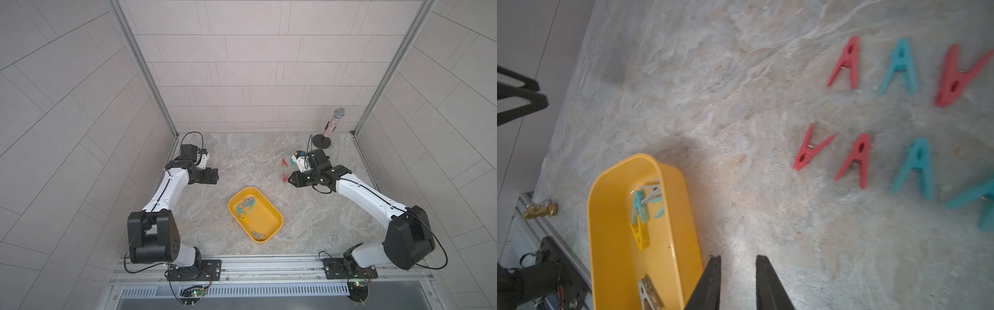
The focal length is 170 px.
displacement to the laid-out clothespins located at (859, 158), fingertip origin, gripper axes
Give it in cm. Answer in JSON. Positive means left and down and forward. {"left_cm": -12.7, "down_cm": -0.9, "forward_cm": 10.7}
